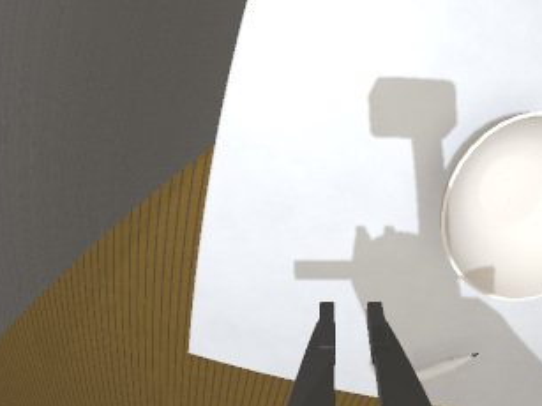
Q: How far to the left or right of where the gripper is pointing is the marker (cm)?
A: 12.2 cm to the right
Q: State the lateral offset of the bowl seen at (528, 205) with respect to the gripper tips. (in cm)
A: 18.4 cm to the right
